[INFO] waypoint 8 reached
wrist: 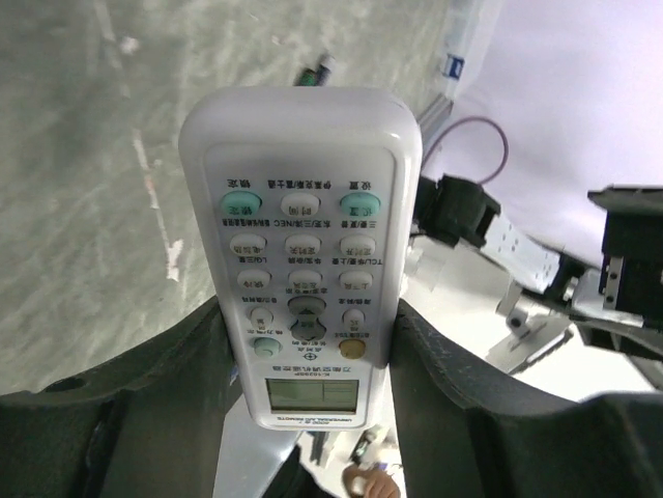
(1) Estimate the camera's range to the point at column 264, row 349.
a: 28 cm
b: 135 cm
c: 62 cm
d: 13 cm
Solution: d
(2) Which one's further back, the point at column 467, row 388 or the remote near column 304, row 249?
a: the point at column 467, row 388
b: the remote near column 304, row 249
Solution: b
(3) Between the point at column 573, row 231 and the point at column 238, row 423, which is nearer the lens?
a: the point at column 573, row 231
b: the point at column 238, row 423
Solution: b
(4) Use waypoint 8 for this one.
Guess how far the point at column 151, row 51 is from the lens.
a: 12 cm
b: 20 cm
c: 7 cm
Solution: b
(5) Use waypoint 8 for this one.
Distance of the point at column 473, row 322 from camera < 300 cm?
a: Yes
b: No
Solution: a
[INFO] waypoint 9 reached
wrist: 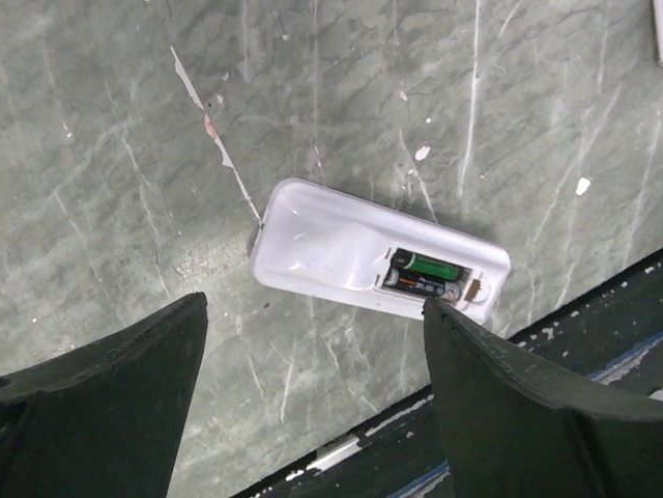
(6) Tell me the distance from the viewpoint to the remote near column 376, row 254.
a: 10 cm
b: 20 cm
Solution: b
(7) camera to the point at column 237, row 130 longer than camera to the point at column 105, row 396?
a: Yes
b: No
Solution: a
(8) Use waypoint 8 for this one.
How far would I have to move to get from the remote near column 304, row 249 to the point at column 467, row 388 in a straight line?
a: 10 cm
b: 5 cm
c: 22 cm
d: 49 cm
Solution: b
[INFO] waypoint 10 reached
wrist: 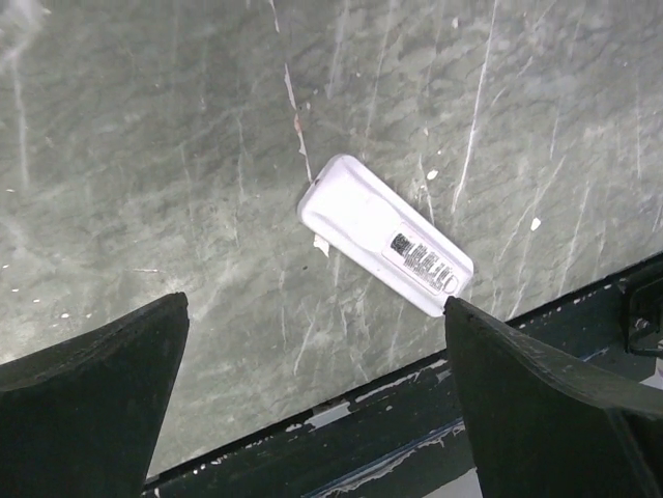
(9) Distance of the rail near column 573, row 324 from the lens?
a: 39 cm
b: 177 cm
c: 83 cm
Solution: a
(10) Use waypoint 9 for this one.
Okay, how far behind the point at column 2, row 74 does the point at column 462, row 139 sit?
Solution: 6 cm
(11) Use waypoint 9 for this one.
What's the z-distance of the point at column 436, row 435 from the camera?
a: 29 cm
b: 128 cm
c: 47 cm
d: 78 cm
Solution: a
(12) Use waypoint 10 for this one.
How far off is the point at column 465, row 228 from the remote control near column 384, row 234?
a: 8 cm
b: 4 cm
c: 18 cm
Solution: a
